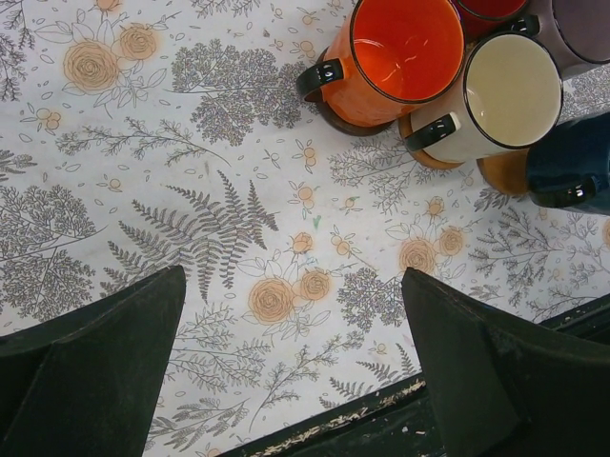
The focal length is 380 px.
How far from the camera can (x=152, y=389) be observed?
11.8 centimetres

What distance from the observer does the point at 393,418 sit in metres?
0.36

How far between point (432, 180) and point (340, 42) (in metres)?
0.17

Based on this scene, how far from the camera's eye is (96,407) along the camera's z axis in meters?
0.09

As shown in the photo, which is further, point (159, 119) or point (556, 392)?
point (159, 119)

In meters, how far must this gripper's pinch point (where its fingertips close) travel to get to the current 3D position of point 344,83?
0.18

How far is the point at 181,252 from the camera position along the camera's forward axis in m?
0.31

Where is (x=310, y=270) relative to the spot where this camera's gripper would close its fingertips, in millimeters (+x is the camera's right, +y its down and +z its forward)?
(13, 17, 186)

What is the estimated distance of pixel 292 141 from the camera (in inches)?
13.02

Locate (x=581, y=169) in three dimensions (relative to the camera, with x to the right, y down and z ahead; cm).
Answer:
(22.4, -4.9, 29.1)

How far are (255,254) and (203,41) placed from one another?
18.5 centimetres

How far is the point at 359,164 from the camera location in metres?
0.35

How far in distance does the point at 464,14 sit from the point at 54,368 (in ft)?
1.06

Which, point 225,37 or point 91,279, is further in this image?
point 225,37

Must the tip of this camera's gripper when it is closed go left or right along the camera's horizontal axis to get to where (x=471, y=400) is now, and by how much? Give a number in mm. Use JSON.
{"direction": "right", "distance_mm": 45}

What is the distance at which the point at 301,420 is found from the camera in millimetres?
334

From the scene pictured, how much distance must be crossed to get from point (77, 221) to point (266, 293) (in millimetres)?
161

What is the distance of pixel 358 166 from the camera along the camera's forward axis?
34.7 cm

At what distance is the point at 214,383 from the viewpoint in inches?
12.38

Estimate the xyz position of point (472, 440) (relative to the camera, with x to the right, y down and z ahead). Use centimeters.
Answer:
(4.4, 5.2, 9.2)

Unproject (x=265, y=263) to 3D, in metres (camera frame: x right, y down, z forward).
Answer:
(-0.028, 0.027, 0.325)

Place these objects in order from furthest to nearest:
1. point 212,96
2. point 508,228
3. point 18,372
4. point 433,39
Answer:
point 508,228
point 212,96
point 433,39
point 18,372

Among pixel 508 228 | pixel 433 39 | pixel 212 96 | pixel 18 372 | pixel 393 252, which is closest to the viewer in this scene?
pixel 18 372

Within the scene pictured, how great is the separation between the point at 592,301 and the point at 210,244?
42.8 centimetres

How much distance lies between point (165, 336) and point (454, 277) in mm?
317

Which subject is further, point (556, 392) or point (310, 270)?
point (310, 270)

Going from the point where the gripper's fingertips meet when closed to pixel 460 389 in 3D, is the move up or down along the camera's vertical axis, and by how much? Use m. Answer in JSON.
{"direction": "down", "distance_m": 0.024}
